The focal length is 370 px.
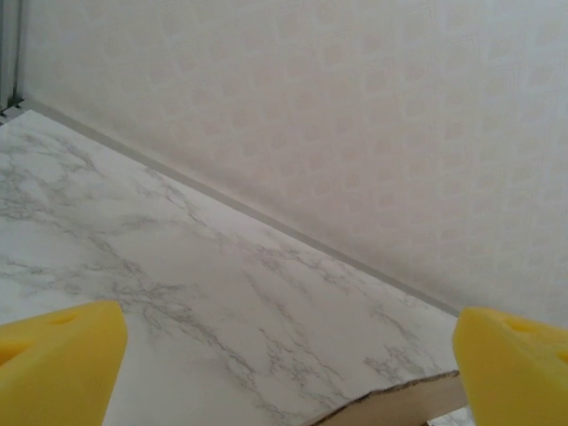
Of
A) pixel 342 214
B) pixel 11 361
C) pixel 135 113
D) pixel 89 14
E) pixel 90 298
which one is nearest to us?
pixel 11 361

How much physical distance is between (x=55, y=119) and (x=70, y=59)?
0.090m

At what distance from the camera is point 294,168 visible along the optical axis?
1.829 ft

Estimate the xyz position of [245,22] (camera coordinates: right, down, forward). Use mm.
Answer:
(-46, -230, 438)

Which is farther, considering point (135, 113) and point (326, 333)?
point (135, 113)

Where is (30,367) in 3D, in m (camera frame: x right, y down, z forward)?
(-0.044, 0.027, 0.063)

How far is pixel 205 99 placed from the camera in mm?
507

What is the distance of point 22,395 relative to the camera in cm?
6.2

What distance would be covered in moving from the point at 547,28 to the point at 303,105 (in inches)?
11.36

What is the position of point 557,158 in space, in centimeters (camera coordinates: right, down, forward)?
(37.4, -7.5, 49.1)

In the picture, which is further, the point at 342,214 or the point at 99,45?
the point at 342,214

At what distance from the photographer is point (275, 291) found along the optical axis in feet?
1.628

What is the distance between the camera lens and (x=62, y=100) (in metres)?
0.539

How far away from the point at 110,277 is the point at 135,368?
0.341ft

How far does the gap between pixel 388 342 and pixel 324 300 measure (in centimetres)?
11.4

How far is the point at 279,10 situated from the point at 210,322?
14.59 inches

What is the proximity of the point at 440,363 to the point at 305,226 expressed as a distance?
301 mm

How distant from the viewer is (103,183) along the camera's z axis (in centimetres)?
47.9

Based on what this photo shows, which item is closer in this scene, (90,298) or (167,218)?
(90,298)

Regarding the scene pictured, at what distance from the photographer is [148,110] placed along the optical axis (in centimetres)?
53.0

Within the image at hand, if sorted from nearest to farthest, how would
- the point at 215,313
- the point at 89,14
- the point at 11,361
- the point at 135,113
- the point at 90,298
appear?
the point at 11,361 → the point at 90,298 → the point at 215,313 → the point at 89,14 → the point at 135,113

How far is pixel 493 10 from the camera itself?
0.394 metres

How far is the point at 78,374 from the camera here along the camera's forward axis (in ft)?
0.253
